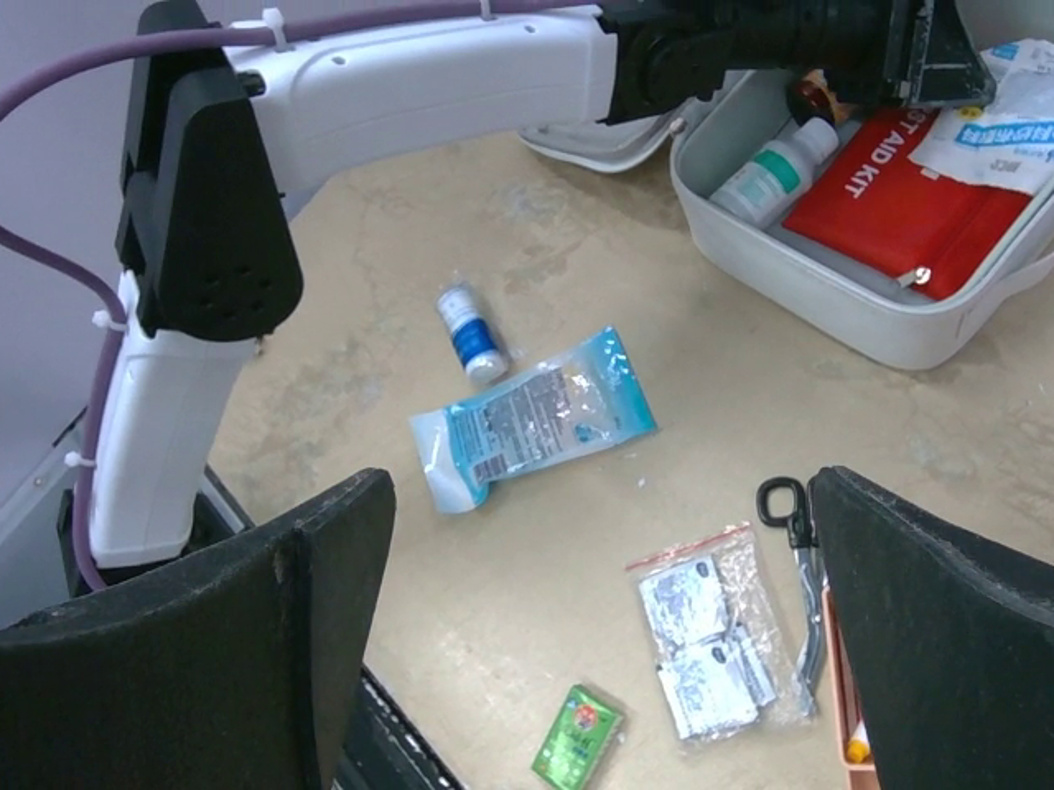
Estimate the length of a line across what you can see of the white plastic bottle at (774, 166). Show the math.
Real span ≈ 4.3 cm
Edges: (759, 150), (801, 194)
Span in the image = √((801 - 759)² + (194 - 150)²) = 61 px
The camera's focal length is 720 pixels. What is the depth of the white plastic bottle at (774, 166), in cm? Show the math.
Distance = focal length × real span / span in the image = 720 × 4.3 / 61 = 50.8 cm
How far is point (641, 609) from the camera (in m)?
0.474
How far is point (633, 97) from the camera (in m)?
0.386
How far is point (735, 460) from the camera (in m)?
0.489
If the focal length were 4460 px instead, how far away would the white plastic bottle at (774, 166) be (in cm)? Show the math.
Distance = focal length × real span / span in the image = 4460 × 4.3 / 61 = 314.4 cm
